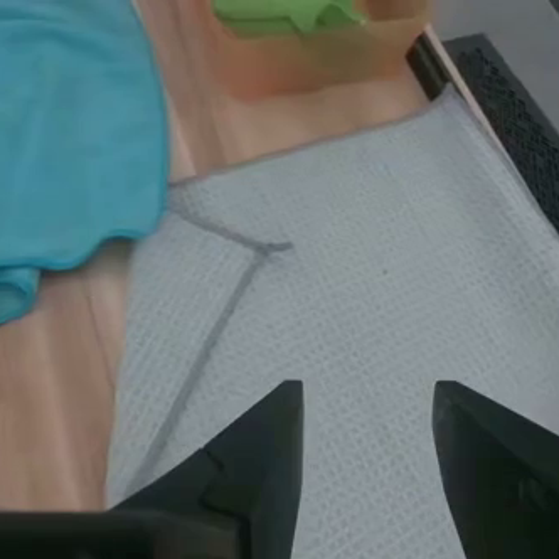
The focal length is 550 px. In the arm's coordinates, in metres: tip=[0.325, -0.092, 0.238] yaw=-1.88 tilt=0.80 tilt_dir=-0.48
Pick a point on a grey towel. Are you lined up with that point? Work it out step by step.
Grey towel: at (401, 288)
Going straight down, the gripper lands at: (263, 504)
Error right in the picture: about 0.097 m
Error up in the picture: about 0.156 m
Picture right, in the arm's axes = (cos(yaw), sin(yaw)) = (cos(-1.88), sin(-1.88)) = (-0.304, -0.953)
Picture up, in the arm's axes = (-sin(yaw), cos(yaw)) = (0.953, -0.304)
Move = error right * picture right + error up * picture up = 0.097 * (-0.304, -0.953) + 0.156 * (0.953, -0.304) = (0.119, -0.140) m
New position = tip + move = (0.325, -0.092) + (0.119, -0.140) = (0.444, -0.232) m
Distance to move = sqrt(0.119^2 + (-0.140)^2) = 0.184 m
Lined up (within 0.02 m)? 0.184 >= 0.02, so no
